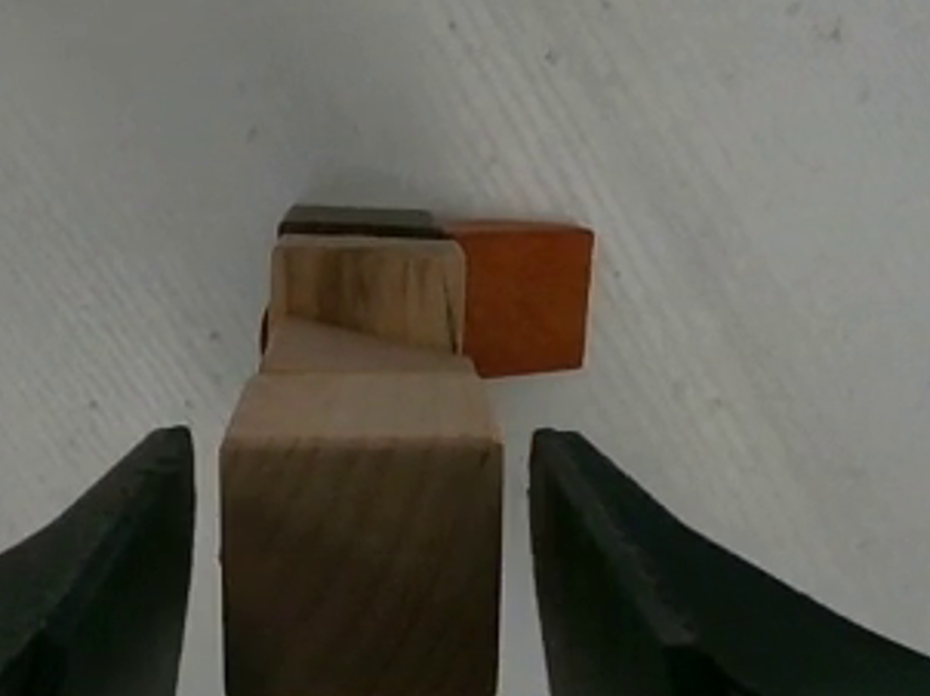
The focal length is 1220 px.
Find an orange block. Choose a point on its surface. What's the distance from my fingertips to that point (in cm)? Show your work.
Where the fingertips would meet: pixel (370, 423), depth ~ 14.9 cm
Orange block: pixel (518, 300), depth ~ 24.1 cm
Forward = object depth - fingertip depth = 24.1 - 14.9 = 9.2 cm
Right of the fingertips ~ 2.8 cm
Down from the fingertips ~ -1.3 cm
Straight-line distance = sqrt(forward**2 + right**2 + down**2) = sqrt(9.2**2 + 2.8**2 + (-1.3)**2) = 9.7 cm
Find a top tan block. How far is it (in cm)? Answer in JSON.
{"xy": [358, 583], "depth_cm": 12.9}
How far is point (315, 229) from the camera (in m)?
0.223
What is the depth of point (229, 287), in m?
0.255
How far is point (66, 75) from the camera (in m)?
0.249
